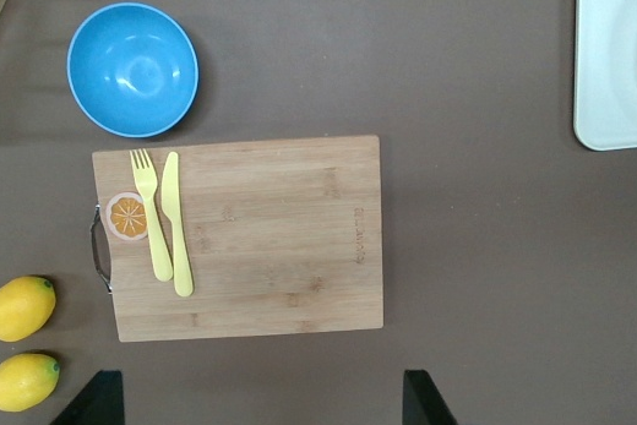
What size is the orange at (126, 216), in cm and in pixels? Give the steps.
Real size: about 5.5 cm
Opposite edges: (126, 192), (126, 239)
Size in the image = 239 - 192 = 47 px
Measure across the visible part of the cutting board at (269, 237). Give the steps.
Real size: about 32.1 cm
Opposite edges: (109, 246), (380, 231)
Size in the image = sqrt((380 - 109)^2 + (246 - 231)^2) = 271 px
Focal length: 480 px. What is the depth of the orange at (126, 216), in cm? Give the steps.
Distance from the camera = focal length * real size / size in the image = 480 * 5.5 / 47 = 56.2 cm
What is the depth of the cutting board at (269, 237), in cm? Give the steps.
Distance from the camera = focal length * real size / size in the image = 480 * 32.1 / 271 = 56.9 cm
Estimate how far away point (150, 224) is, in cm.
54.9
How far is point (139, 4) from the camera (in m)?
0.471
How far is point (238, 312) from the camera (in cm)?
57.9
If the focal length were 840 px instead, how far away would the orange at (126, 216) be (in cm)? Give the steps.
Distance from the camera = focal length * real size / size in the image = 840 * 5.5 / 47 = 98.3 cm
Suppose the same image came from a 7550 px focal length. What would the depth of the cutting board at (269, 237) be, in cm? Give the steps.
Distance from the camera = focal length * real size / size in the image = 7550 * 32.1 / 271 = 894.3 cm
